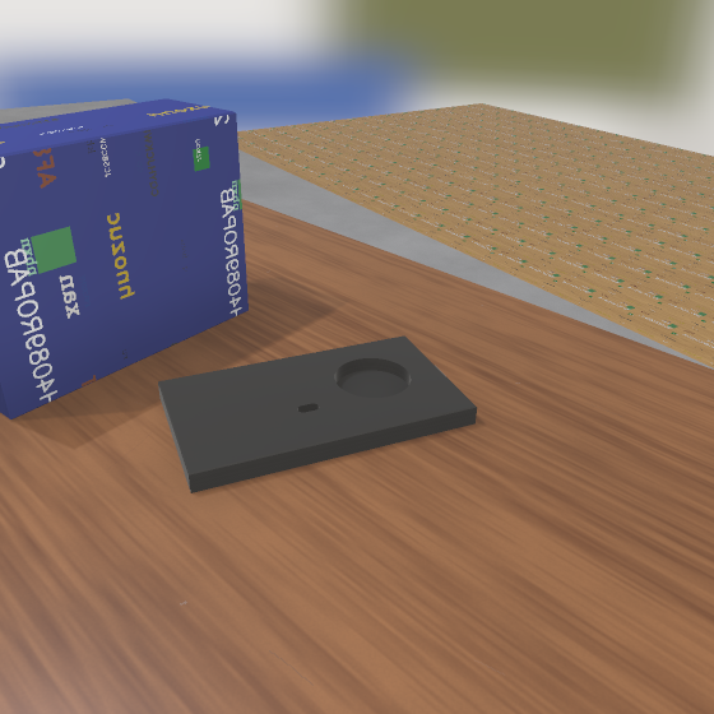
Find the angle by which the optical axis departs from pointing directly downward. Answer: approximately 60 degrees
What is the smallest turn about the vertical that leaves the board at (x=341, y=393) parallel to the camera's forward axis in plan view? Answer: approximately 66 degrees
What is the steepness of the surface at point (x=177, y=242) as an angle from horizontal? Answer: approximately 90 degrees
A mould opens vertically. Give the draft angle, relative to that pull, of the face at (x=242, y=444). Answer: approximately 90 degrees
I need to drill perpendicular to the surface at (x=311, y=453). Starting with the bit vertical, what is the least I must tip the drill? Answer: approximately 89 degrees
